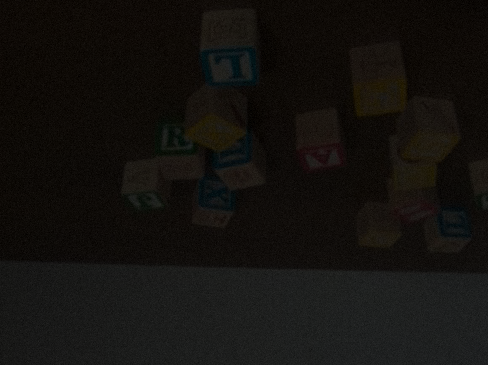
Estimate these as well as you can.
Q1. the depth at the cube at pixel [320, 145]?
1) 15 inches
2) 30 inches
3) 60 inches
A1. 1

